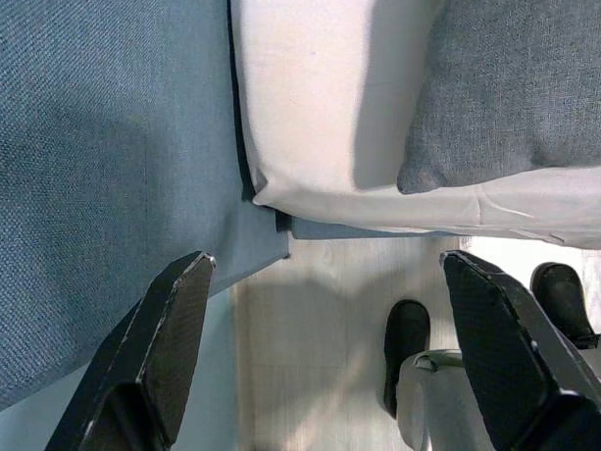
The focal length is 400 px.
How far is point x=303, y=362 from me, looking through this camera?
71.6cm
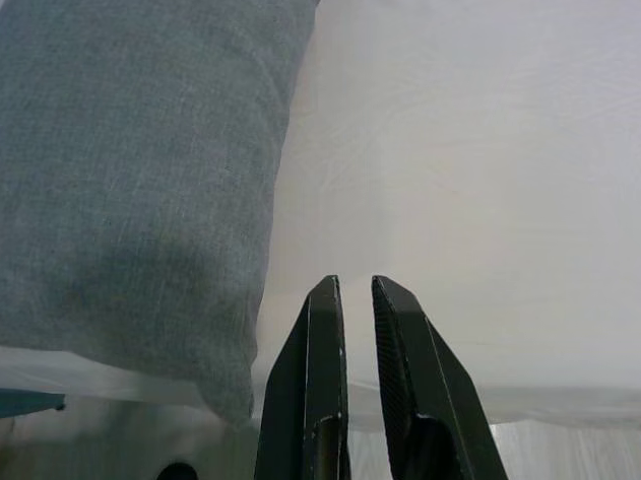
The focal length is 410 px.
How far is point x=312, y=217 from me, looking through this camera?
28.7cm
